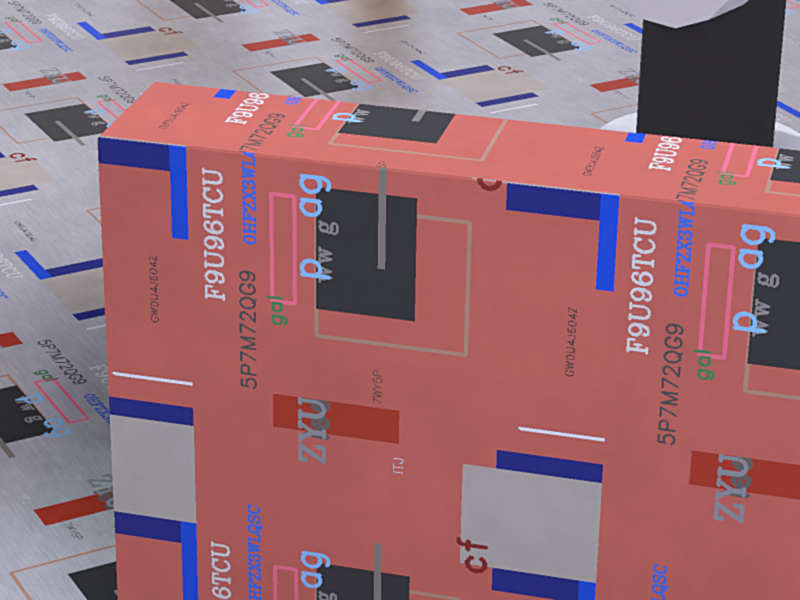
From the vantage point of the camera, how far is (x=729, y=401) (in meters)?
0.792

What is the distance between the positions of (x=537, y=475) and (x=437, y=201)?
108 millimetres

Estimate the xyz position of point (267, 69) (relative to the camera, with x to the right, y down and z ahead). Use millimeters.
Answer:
(-83, -145, 1465)

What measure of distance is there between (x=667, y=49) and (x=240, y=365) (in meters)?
0.454

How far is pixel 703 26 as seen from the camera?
1199 mm

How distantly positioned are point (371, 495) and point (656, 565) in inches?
4.16

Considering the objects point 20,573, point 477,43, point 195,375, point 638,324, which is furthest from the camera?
point 477,43

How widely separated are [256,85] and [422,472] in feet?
2.105

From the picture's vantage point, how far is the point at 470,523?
2.753 ft

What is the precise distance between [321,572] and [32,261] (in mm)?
394

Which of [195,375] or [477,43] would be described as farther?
[477,43]

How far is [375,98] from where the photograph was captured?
1.422 metres

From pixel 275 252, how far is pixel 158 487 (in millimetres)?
112

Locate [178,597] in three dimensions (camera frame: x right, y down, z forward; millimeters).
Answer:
(-84, 113, 886)

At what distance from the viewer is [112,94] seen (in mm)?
1421

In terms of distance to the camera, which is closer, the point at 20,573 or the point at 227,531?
the point at 227,531

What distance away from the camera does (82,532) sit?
965mm

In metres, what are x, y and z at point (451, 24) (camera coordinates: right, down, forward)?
(0.034, -0.183, 1.547)

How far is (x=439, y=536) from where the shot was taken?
2.772 feet

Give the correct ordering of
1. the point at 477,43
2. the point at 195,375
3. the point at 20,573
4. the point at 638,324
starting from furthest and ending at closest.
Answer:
1. the point at 477,43
2. the point at 20,573
3. the point at 195,375
4. the point at 638,324

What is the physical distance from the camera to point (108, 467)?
1013 millimetres

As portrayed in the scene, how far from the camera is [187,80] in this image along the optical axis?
144.5cm
